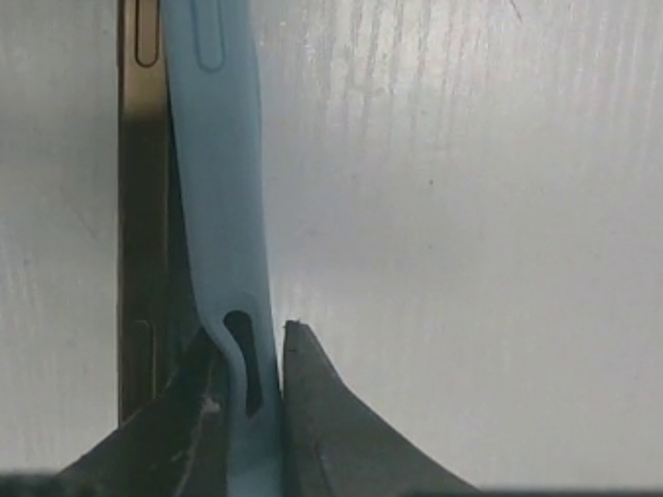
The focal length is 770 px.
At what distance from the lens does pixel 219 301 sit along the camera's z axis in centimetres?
12.3

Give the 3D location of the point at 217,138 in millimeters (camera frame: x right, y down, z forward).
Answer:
(-18, -17, 117)

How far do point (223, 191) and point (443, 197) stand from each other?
91 millimetres

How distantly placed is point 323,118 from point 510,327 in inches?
3.03

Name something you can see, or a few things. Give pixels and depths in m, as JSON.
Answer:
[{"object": "light blue phone case", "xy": [209, 65], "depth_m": 0.113}]

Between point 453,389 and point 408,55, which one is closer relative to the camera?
point 408,55

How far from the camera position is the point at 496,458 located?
225 mm

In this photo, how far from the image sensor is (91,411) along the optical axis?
0.677ft

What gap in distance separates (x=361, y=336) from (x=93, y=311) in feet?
0.234

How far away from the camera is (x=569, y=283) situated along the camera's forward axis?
21.0 centimetres

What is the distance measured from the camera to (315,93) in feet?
0.608

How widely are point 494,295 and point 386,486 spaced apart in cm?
13.9

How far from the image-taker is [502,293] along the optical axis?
0.684 ft

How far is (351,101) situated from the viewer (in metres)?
0.187

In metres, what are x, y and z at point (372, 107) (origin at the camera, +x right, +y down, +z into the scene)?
(0.010, -0.035, 0.188)

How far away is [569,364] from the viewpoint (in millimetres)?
218

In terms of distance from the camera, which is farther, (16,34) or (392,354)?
(392,354)
